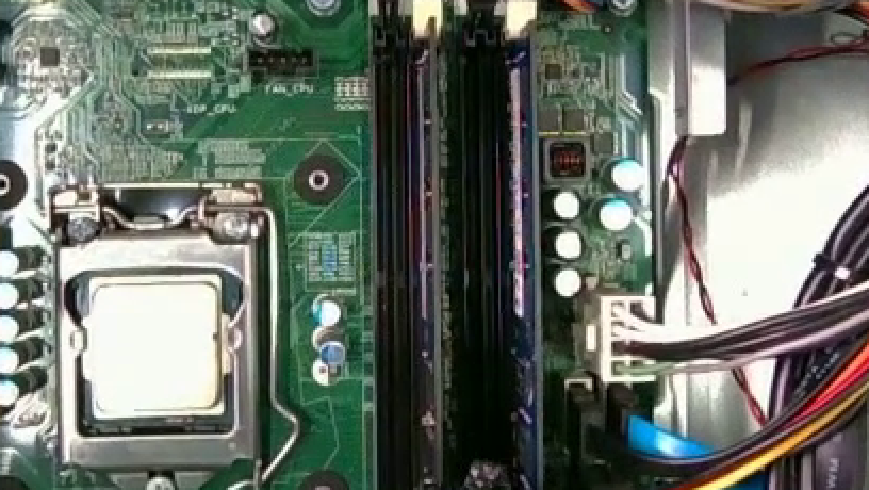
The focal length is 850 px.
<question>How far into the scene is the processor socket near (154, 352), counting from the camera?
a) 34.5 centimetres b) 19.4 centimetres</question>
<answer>b</answer>
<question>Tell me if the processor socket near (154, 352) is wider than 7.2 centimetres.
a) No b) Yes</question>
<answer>a</answer>
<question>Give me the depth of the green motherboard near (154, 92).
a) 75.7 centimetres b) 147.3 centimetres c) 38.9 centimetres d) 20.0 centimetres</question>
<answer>d</answer>
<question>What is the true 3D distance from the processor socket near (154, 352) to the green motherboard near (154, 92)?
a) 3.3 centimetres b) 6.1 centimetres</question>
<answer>b</answer>
